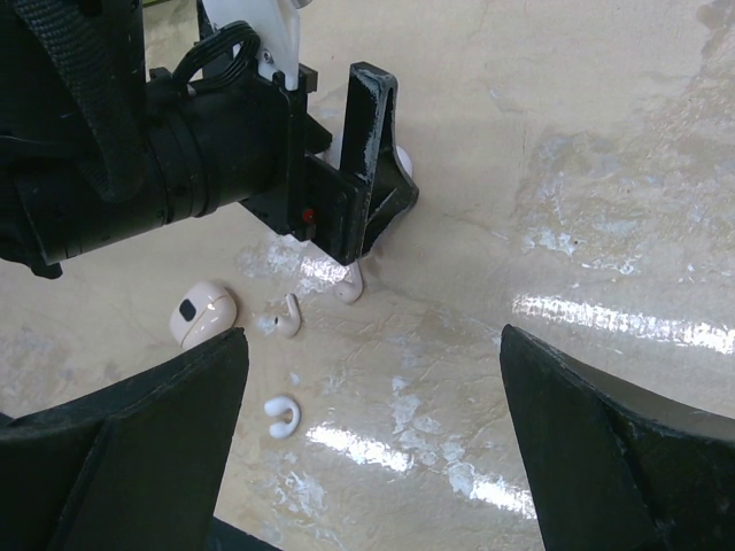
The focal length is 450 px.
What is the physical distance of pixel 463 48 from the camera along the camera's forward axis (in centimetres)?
31.7

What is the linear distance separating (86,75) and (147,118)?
5.5 cm

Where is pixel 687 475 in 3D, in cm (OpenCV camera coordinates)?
(4.1, 2.5, 5.9)

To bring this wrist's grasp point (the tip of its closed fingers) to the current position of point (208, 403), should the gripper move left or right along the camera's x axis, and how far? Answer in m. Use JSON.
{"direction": "left", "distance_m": 0.041}

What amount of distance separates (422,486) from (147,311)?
26.8 centimetres

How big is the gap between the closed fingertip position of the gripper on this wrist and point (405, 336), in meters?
0.143

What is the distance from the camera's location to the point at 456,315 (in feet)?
0.918

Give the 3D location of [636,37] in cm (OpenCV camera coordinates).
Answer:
(15.9, -15.0, 27.2)

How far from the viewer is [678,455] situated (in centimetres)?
6.0

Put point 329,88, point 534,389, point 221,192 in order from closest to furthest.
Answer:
point 534,389 < point 221,192 < point 329,88

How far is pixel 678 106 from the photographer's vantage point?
0.255 m

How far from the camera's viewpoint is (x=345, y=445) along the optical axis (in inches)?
11.42

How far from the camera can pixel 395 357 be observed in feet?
0.949

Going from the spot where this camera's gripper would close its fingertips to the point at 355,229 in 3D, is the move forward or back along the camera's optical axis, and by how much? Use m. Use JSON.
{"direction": "forward", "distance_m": 0.082}

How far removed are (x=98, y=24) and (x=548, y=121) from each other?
0.247 m

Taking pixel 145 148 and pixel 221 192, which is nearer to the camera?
pixel 145 148

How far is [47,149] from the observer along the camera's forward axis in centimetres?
14.1

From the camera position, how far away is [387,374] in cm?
28.9

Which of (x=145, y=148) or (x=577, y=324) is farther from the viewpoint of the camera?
(x=577, y=324)

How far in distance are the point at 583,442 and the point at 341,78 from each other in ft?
1.100

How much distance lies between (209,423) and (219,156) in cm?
12.5

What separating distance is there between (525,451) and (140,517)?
3.67 inches

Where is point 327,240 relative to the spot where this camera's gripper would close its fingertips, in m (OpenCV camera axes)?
(-0.025, -0.041, 0.097)

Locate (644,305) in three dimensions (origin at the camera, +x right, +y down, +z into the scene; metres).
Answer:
(0.144, 0.013, 0.241)

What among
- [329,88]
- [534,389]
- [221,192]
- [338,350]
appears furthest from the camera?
[329,88]

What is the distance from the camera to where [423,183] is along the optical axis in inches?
12.09
